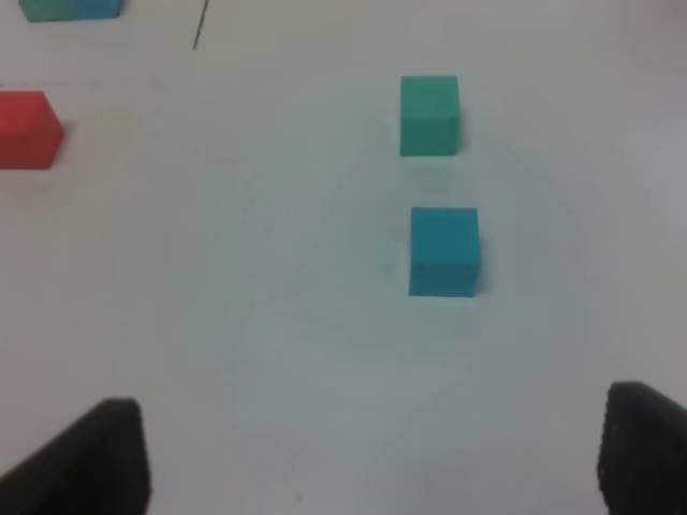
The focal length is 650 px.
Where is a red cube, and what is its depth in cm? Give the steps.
Position in the image: (26, 130)
Edge pixels: (32, 91), (32, 168)
Apparent size = 168 - 91 = 77 px
Real size: about 5.5 cm
Distance = focal length * real size / apparent size = 650 * 5.5 / 77 = 46.4 cm
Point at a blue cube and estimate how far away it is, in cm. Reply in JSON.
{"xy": [444, 251], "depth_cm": 37.8}
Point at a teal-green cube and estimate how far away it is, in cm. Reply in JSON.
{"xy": [430, 116], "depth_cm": 44.4}
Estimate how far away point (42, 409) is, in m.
0.367
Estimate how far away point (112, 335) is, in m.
0.394
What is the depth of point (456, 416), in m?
0.357
